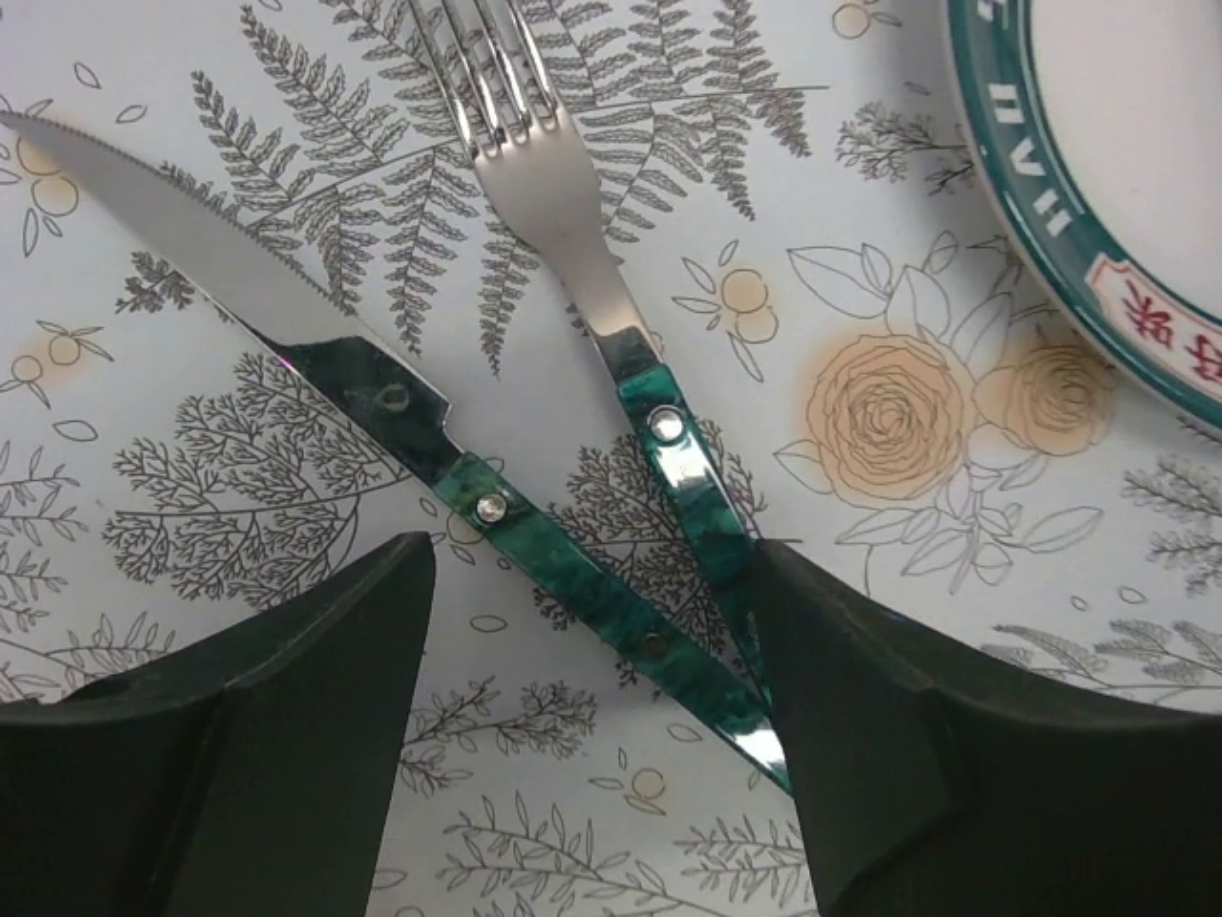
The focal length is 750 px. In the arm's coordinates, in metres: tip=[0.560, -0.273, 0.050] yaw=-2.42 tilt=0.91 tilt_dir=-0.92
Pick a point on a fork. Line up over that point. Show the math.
Fork: pixel (527, 153)
Where the gripper would land: (584, 550)
Offset right in the picture ≈ -0.013 m
Offset up in the picture ≈ 0.088 m
Picture right, in the arm's axes = (cos(yaw), sin(yaw)) = (cos(-2.42), sin(-2.42)) = (-0.751, -0.661)
Picture up, in the arm's axes = (-sin(yaw), cos(yaw)) = (0.661, -0.751)
Move = offset right × picture right + offset up × picture up = -0.013 × (-0.751, -0.661) + 0.088 × (0.661, -0.751) = (0.068, -0.057) m
Target = tip + move = (0.560, -0.273) + (0.068, -0.057) = (0.628, -0.330) m
Distance to move = √(0.068² + (-0.057)²) = 0.089 m
Lined up before the move (within 0.02 m)? 0.089 ≥ 0.02, so no
